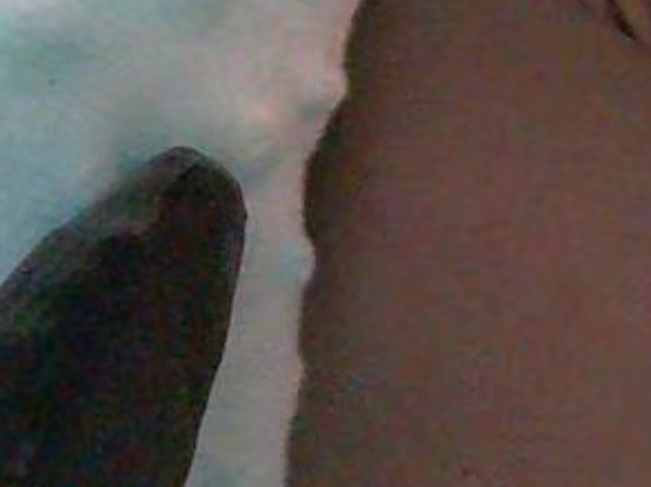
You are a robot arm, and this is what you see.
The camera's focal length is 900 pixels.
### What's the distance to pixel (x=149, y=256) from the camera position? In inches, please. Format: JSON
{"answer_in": 3.1}

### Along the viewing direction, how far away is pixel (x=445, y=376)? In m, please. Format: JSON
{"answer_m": 0.186}

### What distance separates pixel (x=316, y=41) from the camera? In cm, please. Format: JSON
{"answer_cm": 12.7}

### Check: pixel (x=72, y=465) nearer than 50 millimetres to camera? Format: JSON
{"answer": false}

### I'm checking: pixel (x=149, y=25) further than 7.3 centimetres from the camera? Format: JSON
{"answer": true}

